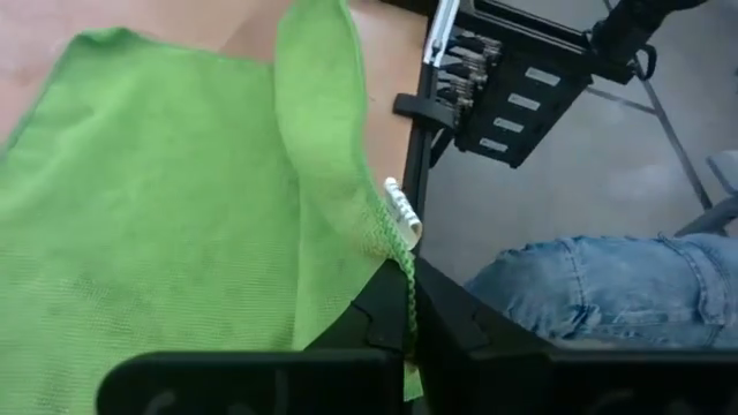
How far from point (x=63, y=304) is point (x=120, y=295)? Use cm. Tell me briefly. approx 2.5 cm
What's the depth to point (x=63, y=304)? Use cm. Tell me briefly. Close to 18.7 cm.
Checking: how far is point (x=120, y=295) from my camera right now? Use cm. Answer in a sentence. I'd say 19.6 cm.
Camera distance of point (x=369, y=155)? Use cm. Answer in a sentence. The camera is 30.5 cm from point (x=369, y=155).
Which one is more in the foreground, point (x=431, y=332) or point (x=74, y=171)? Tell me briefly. Should be point (x=431, y=332).
